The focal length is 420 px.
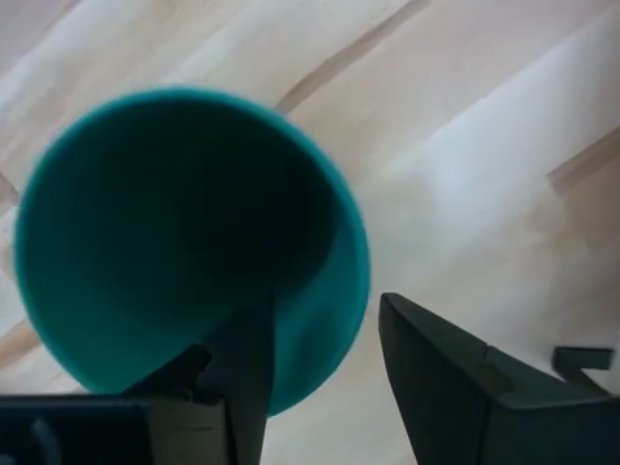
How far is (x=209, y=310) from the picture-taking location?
0.157m

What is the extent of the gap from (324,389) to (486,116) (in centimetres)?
15.3

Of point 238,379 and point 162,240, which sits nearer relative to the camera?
point 238,379

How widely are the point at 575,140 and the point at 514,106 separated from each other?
32 millimetres

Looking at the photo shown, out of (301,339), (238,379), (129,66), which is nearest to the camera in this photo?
(238,379)

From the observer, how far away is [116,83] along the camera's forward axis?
180mm

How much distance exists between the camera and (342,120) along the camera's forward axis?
7.34 inches

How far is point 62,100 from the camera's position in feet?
0.592

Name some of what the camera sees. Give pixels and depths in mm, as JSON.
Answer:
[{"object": "dark green cup", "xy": [184, 246], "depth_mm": 175}]

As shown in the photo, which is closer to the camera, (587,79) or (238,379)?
(238,379)

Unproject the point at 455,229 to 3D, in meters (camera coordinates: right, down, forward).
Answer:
(0.068, -0.001, 0.199)

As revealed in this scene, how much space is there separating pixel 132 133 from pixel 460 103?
140mm

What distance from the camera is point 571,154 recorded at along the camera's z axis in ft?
0.631

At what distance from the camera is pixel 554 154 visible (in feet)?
0.630

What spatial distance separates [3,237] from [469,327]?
0.233 metres

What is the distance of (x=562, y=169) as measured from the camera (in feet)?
0.636

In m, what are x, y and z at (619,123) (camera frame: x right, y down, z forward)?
(0.136, -0.048, 0.190)

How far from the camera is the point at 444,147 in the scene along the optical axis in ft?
0.625
